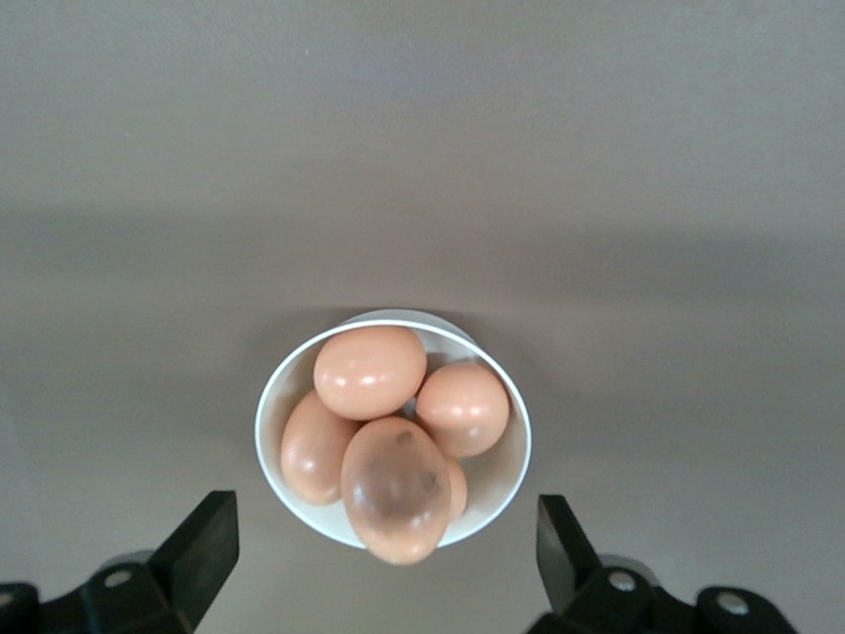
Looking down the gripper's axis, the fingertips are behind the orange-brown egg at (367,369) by 5 centimetres.
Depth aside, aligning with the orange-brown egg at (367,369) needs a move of 1 centimetre to the left and 3 centimetres up.
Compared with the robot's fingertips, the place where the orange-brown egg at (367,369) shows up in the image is higher.
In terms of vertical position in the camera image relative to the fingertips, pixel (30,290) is further up.
